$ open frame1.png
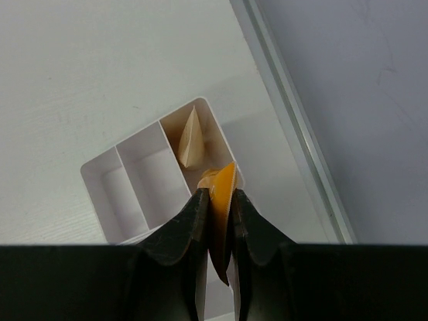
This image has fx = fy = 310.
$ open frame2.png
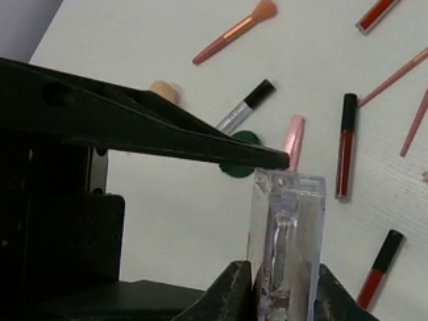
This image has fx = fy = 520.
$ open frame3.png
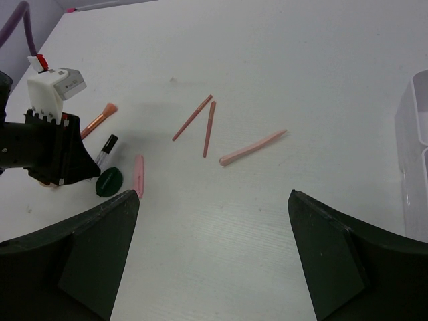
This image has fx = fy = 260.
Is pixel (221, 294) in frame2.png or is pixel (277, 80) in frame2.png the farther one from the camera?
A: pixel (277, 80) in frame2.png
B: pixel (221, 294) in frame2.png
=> A: pixel (277, 80) in frame2.png
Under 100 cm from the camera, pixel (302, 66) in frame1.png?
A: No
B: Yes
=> B: Yes
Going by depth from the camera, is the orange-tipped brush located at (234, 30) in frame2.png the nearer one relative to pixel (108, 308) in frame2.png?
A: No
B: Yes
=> A: No
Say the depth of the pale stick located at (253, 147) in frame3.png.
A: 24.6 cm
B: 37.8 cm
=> B: 37.8 cm
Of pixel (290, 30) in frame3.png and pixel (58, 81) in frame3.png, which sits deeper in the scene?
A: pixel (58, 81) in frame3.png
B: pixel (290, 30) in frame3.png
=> B: pixel (290, 30) in frame3.png
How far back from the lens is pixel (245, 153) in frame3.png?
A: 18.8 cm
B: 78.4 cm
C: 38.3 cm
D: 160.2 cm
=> C: 38.3 cm
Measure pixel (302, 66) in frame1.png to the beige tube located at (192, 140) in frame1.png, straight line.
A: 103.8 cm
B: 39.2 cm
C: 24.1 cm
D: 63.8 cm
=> C: 24.1 cm
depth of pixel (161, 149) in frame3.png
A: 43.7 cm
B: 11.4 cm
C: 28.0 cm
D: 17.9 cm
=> A: 43.7 cm
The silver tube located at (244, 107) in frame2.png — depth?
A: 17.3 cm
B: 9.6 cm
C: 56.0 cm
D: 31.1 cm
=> C: 56.0 cm
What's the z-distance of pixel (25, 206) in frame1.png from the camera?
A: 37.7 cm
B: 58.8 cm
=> A: 37.7 cm
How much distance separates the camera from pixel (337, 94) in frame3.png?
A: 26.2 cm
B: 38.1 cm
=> B: 38.1 cm
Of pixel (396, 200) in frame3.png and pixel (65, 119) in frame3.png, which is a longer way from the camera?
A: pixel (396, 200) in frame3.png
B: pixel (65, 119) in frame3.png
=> B: pixel (65, 119) in frame3.png
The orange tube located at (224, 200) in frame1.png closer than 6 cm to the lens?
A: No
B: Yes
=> A: No
